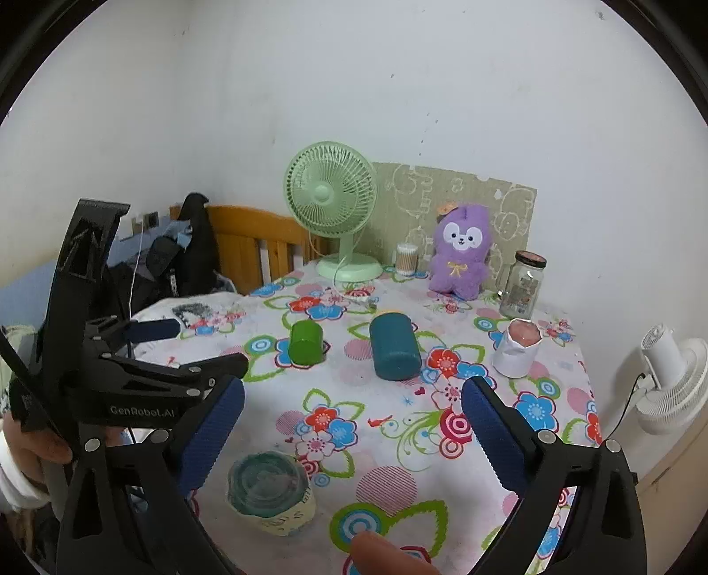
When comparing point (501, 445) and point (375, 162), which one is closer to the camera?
point (501, 445)

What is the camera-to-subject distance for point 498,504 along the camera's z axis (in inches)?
7.44

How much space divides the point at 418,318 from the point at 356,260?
0.279 metres

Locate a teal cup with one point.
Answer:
(393, 349)

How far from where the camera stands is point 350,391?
1.136ft

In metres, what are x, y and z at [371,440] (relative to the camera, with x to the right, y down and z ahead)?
(0.022, 0.155, 0.276)

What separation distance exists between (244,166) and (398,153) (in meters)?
0.590

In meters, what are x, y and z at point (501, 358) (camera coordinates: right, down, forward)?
(0.226, 0.086, 0.363)

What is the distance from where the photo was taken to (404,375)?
1.170 feet

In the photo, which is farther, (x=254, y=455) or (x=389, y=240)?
(x=389, y=240)

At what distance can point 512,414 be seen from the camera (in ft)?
0.251

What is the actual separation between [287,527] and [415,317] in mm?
424

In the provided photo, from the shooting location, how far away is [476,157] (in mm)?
542

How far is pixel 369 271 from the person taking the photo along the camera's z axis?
2.236ft

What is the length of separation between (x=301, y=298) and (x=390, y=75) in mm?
628

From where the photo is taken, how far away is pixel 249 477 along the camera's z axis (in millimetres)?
165

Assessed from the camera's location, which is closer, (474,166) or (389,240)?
(474,166)

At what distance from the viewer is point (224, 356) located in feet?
0.525

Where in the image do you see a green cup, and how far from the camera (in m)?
(305, 342), 0.367 m
